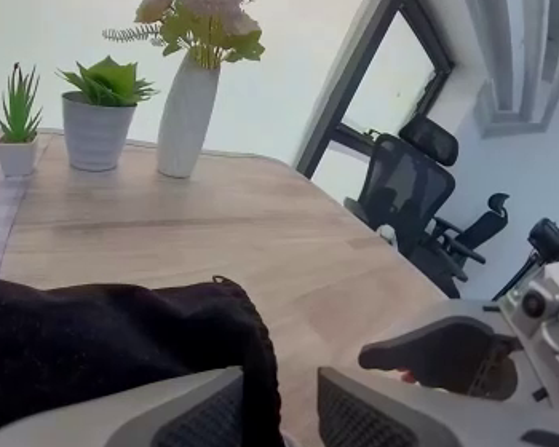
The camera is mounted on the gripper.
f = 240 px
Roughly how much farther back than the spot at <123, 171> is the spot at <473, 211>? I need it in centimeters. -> 181.0 cm
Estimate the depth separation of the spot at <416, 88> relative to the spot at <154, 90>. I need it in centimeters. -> 113.3 cm
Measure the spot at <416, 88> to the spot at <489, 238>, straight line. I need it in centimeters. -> 150.0 cm
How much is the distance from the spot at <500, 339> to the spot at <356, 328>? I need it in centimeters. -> 16.0 cm
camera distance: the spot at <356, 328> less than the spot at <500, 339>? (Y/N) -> N
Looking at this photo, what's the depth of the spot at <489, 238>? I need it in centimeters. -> 180.9 cm
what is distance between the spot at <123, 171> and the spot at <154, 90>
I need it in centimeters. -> 13.8 cm
